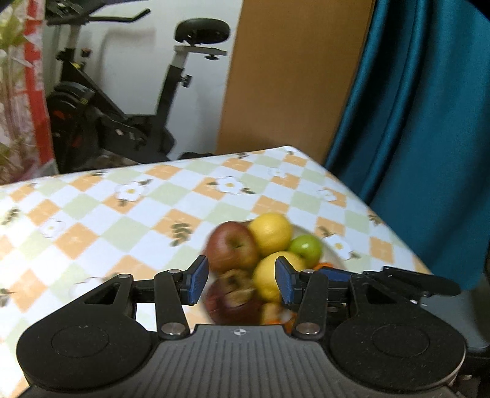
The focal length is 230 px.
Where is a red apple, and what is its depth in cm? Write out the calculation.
Position in the image: (232, 246)
Endpoints: (204, 250), (256, 244)
Apparent size = √((256 - 204)² + (250 - 244)²) = 52 px
Actual size ≈ 5.7 cm
Distance = focal length × actual size / apparent size = 230 × 5.7 / 52 = 25.2 cm
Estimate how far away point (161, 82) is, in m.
1.033
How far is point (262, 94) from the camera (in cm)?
53.2
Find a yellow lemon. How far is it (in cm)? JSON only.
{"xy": [264, 274], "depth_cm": 23.0}
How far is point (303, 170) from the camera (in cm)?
52.7
